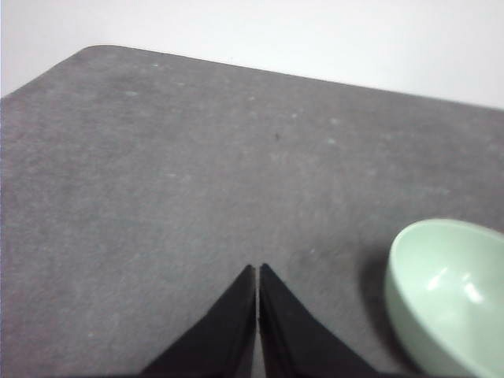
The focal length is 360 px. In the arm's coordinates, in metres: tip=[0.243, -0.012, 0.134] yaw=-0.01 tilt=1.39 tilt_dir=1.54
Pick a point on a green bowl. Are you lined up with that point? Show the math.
Green bowl: pixel (445, 271)
Spot straight below the gripper: below the picture
Offset right in the picture ≈ 0.164 m
Offset up in the picture ≈ 0.123 m
Picture right, in the arm's axes = (cos(yaw), sin(yaw)) = (cos(-0.01), sin(-0.01)) = (1.000, -0.010)
Picture up, in the arm's axes = (-sin(yaw), cos(yaw)) = (0.010, 1.000)
Move = offset right * picture right + offset up * picture up = 0.164 * (1.000, -0.010) + 0.123 * (0.010, 1.000) = (0.165, 0.121) m
New position = tip + move = (0.243, -0.012) + (0.165, 0.121) = (0.408, 0.109) m
Distance to move = sqrt(0.165^2 + 0.121^2) = 0.205 m
Lined up (within 0.02 m)? 0.205 >= 0.02, so no
